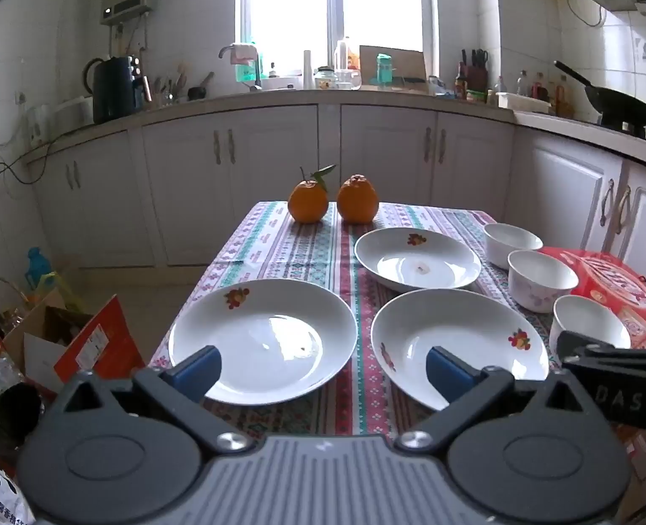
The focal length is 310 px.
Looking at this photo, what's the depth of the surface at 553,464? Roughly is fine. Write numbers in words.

Forty millimetres

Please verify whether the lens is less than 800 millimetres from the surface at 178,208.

Nope

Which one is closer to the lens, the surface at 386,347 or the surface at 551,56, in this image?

The surface at 386,347

